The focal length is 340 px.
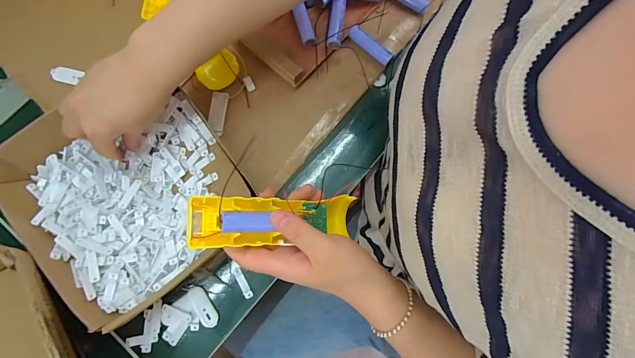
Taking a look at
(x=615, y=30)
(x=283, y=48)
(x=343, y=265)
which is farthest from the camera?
(x=283, y=48)

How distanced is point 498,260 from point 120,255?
14.45 inches

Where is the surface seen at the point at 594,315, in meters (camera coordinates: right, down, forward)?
(0.132, 0.065, 0.164)

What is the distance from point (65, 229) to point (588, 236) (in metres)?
0.454

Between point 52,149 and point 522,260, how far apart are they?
0.470 m

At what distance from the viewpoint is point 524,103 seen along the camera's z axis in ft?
0.606

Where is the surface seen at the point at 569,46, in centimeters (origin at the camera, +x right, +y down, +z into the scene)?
(12.4, -6.6, 16.9)

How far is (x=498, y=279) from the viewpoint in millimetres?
203

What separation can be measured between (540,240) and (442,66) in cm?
12.7

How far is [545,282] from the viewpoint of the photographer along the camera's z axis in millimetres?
182

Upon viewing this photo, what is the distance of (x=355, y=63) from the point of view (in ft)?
1.501

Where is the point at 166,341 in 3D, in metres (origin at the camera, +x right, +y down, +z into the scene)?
(-0.172, 0.185, 0.391)

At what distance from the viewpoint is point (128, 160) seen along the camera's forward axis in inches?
15.97

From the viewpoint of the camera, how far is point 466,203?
22.4cm

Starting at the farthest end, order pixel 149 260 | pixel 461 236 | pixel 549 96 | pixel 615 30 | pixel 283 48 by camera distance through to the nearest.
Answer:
1. pixel 283 48
2. pixel 149 260
3. pixel 461 236
4. pixel 549 96
5. pixel 615 30

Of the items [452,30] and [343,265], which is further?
[343,265]

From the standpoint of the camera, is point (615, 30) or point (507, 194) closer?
point (615, 30)

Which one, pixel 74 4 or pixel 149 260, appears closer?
pixel 149 260

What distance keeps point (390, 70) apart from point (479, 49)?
265mm

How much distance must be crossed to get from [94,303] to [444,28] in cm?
41.7

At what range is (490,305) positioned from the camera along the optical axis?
212mm

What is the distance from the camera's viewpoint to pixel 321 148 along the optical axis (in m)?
0.442

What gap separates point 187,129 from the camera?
414 millimetres
